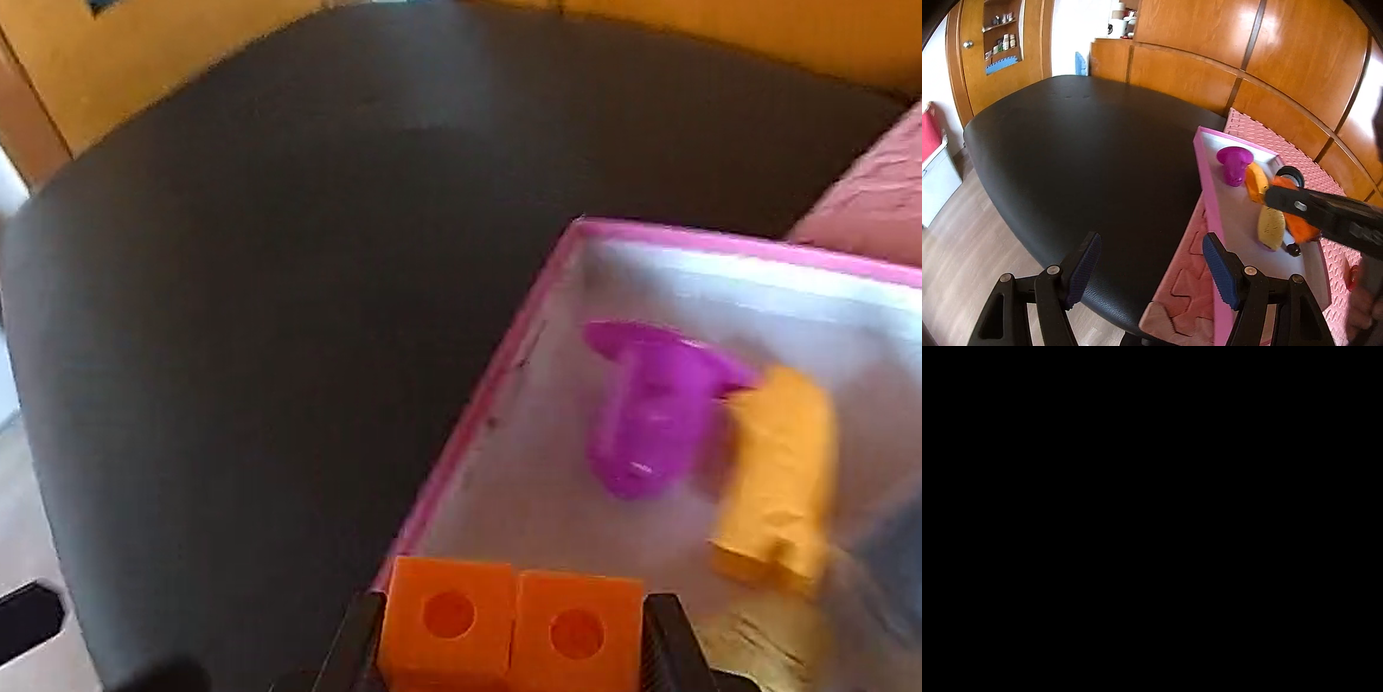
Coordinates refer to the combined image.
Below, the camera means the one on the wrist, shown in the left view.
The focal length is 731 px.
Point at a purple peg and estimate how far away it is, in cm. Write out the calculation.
Position in the image: (649, 409)
Opposite edges: (670, 328), (670, 492)
Size in pixels = 492 − 328 = 164 px
Actual size ≈ 4.7 cm
Distance = focal length × actual size ÷ size in pixels = 731 × 4.7 ÷ 164 = 20.9 cm
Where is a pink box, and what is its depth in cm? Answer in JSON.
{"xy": [495, 373], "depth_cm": 23.1}
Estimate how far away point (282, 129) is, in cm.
56.0
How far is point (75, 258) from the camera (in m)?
0.524
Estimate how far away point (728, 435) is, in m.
0.214
